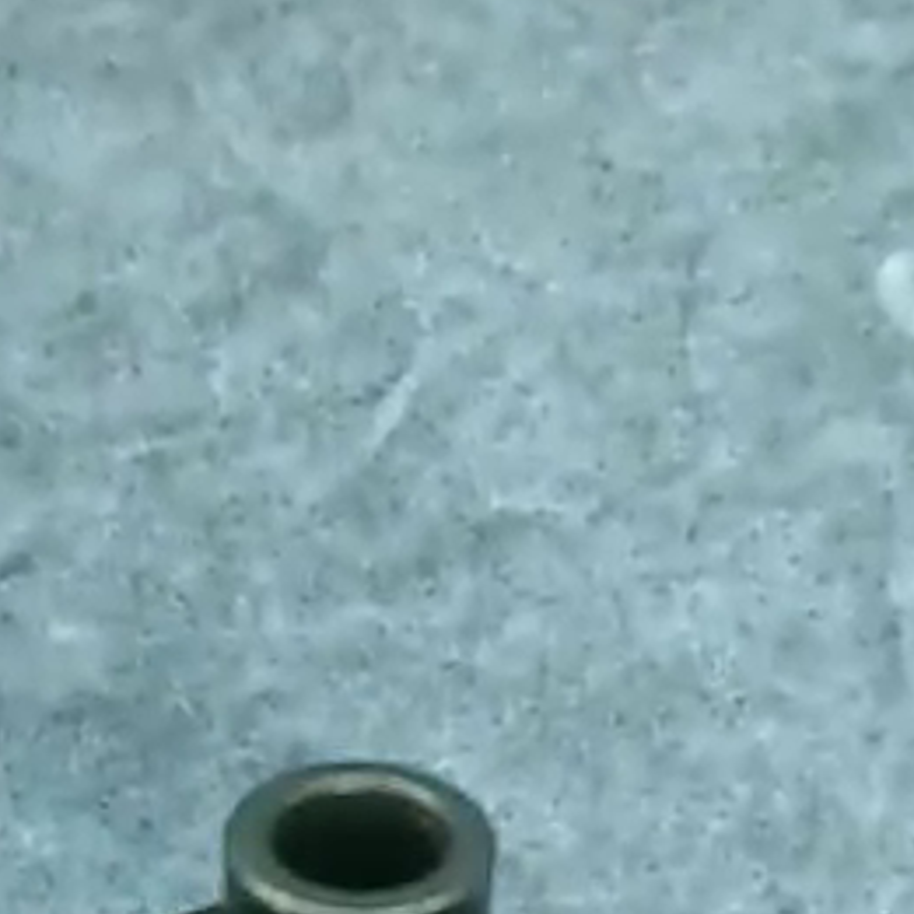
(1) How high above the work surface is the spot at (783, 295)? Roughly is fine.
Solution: around 0 cm
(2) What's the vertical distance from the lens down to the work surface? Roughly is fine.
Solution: around 16 cm
